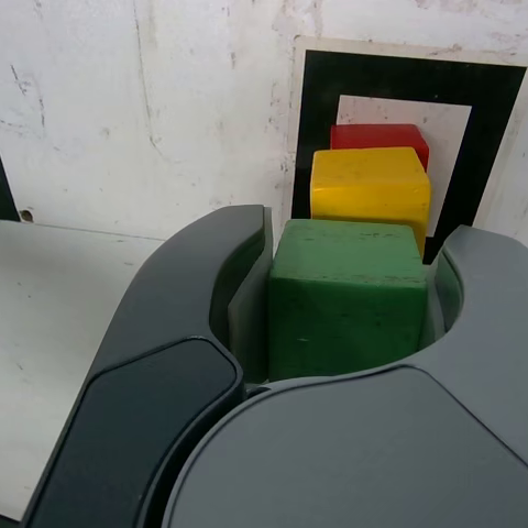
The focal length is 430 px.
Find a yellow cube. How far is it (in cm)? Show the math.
Location: (358, 184)
Edge pixels: (311, 190), (429, 203)
Span in pixels = √((429 - 311)² + (203 - 190)²) = 119 px
Physical span ≈ 3.7 cm
Distance = focal length · physical span / span in pixels = 430 · 3.7 / 119 = 13.4 cm
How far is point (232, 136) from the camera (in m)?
0.215
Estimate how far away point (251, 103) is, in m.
0.205
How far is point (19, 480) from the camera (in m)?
0.434
